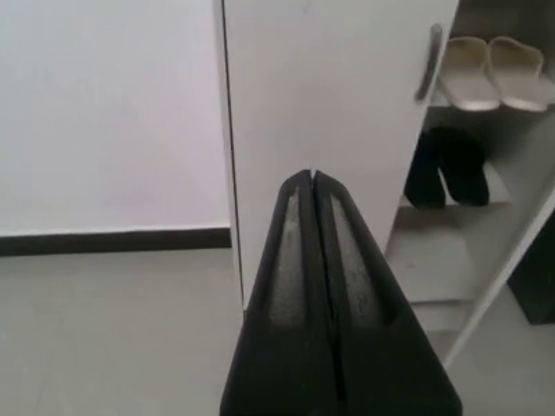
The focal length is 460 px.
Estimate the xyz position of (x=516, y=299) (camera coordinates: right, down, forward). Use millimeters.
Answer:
(564, 216, 1078)

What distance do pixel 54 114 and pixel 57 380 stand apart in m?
0.54

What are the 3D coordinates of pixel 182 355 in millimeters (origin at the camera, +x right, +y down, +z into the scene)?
(-203, 315, 978)

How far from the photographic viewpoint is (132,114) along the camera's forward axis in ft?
2.85

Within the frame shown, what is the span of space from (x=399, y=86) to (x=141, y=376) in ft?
2.52

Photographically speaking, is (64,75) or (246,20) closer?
(246,20)

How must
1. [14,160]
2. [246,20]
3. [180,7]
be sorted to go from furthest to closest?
[14,160] → [180,7] → [246,20]

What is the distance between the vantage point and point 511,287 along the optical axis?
3.590ft

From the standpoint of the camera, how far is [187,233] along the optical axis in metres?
1.11

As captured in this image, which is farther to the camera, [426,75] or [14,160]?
[14,160]

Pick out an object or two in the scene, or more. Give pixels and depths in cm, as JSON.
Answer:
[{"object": "cream slippers", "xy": [504, 73], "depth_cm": 68.3}]

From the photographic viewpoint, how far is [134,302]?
41.54 inches

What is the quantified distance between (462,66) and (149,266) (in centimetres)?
81.6

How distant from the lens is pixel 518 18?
2.572 ft

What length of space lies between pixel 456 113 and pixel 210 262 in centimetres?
65.3

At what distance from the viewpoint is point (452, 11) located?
0.48 m

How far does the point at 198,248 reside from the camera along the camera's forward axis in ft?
3.78

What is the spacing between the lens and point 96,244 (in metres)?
1.11
